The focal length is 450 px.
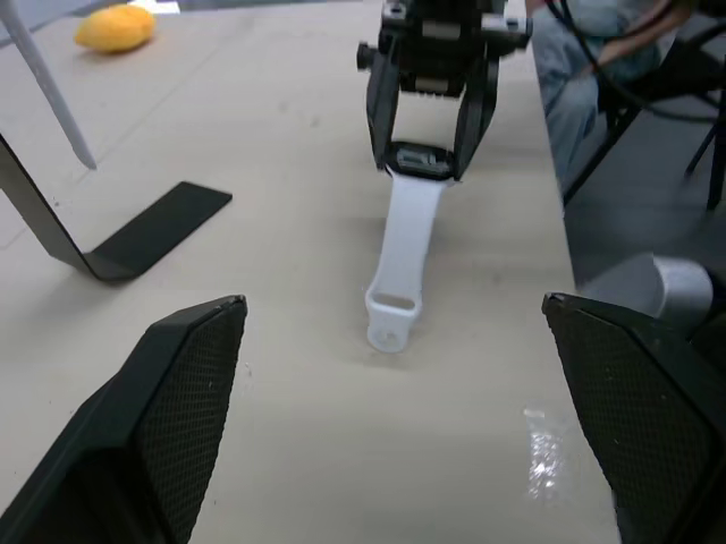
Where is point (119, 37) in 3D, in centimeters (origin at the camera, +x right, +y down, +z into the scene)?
(-32.2, -31.9, 60.3)

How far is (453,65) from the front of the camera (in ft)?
0.783

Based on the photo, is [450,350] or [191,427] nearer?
[191,427]

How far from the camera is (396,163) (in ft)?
0.713

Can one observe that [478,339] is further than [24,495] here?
Yes

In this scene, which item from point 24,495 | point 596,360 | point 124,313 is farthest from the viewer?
point 124,313

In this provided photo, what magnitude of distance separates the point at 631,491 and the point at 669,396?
19mm

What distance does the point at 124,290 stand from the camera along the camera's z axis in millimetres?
293

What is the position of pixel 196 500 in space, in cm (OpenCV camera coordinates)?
(-2.6, 3.7, 7.2)

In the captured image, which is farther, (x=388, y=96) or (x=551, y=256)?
(x=551, y=256)

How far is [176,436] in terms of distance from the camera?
0.065m

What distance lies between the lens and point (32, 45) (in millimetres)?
220

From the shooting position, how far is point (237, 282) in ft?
0.947

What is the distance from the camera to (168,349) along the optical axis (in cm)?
6.9

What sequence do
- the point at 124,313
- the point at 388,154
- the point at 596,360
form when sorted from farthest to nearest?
the point at 124,313
the point at 388,154
the point at 596,360

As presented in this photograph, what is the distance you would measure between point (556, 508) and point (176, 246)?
0.912 feet

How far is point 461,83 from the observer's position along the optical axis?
25.1cm

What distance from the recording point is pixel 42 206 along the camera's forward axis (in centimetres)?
23.6

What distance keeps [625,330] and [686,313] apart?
341 mm

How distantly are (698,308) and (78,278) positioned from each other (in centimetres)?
45.5

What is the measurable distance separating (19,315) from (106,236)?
0.264 feet

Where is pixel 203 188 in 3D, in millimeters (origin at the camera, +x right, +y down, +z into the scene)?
(-126, -69, 368)

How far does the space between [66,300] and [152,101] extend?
31.8 cm
